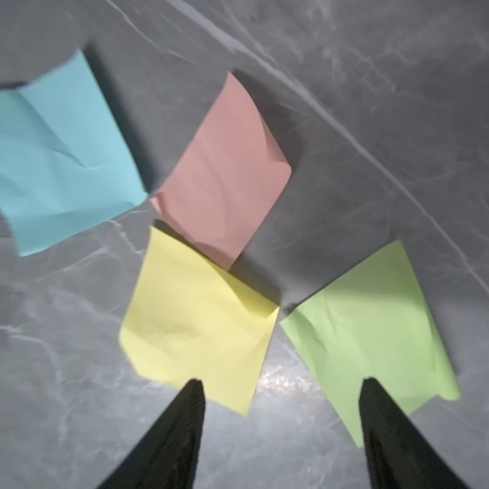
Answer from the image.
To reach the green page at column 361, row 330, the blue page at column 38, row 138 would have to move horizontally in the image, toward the right.
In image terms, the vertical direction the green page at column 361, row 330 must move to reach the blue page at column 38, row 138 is up.
